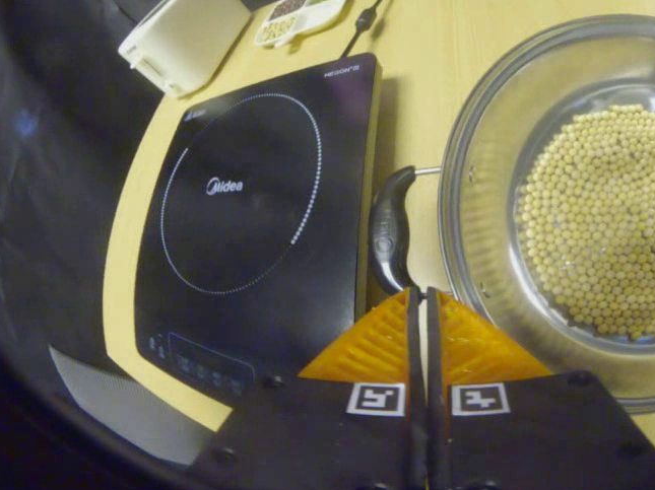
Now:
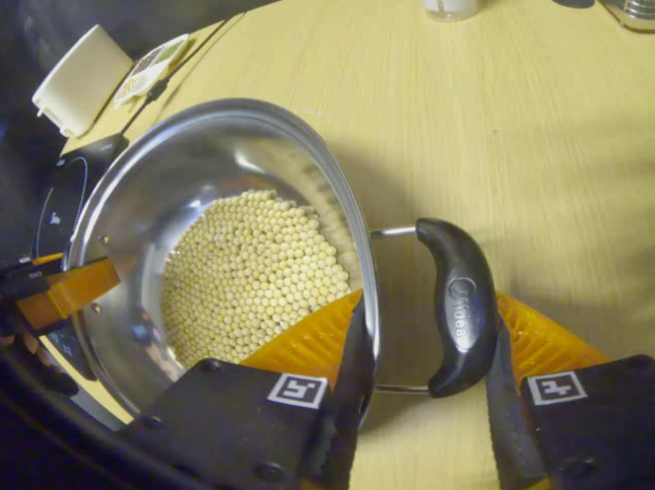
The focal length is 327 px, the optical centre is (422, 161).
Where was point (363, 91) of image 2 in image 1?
hidden
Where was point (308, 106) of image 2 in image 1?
hidden
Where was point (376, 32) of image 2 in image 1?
out of view
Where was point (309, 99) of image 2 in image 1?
hidden
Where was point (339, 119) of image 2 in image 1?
hidden
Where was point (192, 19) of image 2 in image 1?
out of view
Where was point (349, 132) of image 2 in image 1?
out of view
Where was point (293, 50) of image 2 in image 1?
out of view
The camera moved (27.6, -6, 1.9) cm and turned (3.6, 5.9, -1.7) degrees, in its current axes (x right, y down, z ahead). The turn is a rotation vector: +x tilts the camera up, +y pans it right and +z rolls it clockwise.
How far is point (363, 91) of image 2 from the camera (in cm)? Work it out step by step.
Match in image 1: hidden, so can't triangulate
Depth: about 28.5 cm
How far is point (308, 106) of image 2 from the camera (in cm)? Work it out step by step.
Match in image 1: hidden, so can't triangulate
Depth: about 28.9 cm
